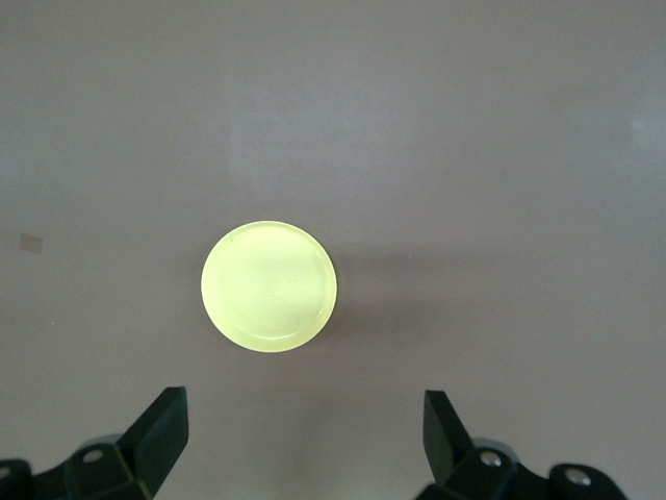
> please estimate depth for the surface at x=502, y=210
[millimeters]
about 560 mm
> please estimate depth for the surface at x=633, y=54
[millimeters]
about 530 mm
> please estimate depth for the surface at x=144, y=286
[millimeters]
about 568 mm
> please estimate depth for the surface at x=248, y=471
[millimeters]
about 615 mm
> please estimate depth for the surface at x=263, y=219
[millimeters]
about 556 mm
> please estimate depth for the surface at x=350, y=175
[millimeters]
about 549 mm
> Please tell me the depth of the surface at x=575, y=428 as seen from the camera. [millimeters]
about 610 mm
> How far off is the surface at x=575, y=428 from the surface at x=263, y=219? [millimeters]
about 566 mm
